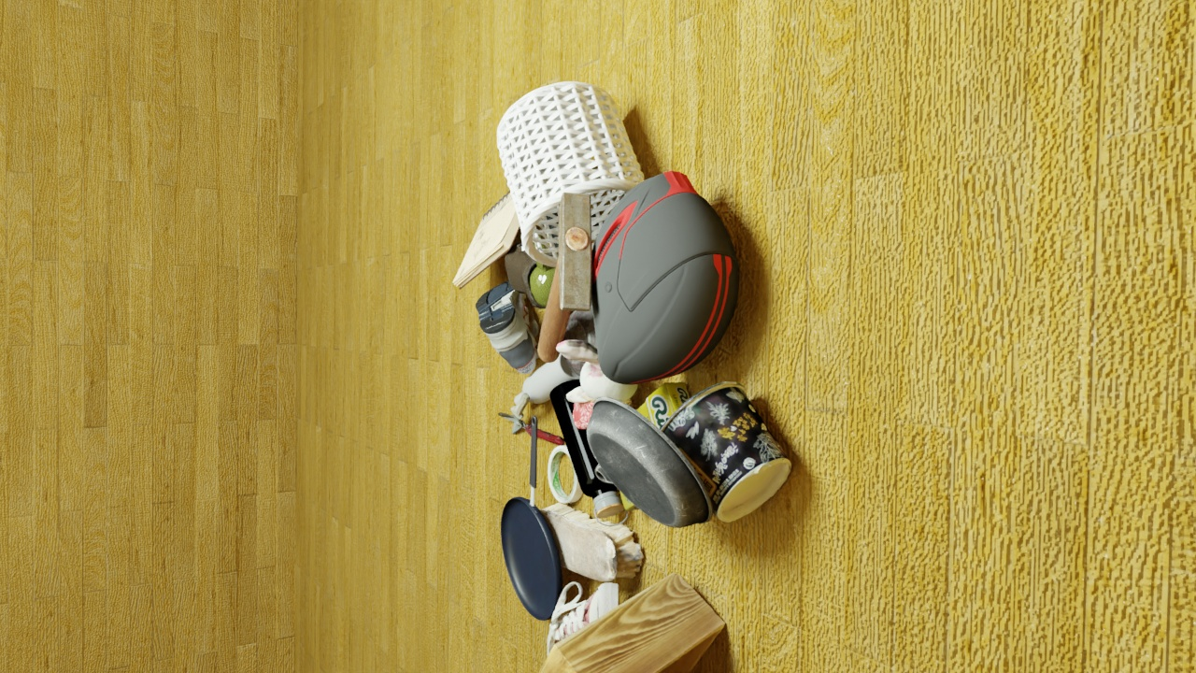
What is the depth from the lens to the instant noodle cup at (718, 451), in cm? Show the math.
Edges: (691, 397), (760, 506)
Physical size across the view ≈ 15.0 cm
Apparent size = √((760 − 691)² + (506 − 397)²) = 129 px
Focal length ≈ 860 px
Distance from the camera = focal length × physical size ÷ apparent size = 860 × 15.0 ÷ 129 = 100.0 cm
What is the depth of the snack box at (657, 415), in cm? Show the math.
Edges: (684, 382), (623, 506)
Physical size across the view ≈ 19.0 cm
Apparent size = √((684 − 623)² + (506 − 382)²) = 138 px
Distance from the camera = focal length × physical size ÷ apparent size = 860 × 19.0 ÷ 138 = 118.4 cm
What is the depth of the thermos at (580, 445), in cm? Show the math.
Edges: (560, 384), (609, 516)
Physical size across the view ≈ 21.2 cm
Apparent size = √((609 − 560)² + (516 − 384)²) = 141 px
Distance from the camera = focal length × physical size ÷ apparent size = 860 × 21.2 ÷ 141 = 129.3 cm
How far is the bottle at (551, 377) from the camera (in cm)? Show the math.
Edges: (531, 402), (581, 363)
Physical size across the view ≈ 10.5 cm
Apparent size = √((581 − 531)² + (402 − 363)²) = 63 px
Distance from the camera = focal length × physical size ÷ apparent size = 860 × 10.5 ÷ 63 = 143.3 cm
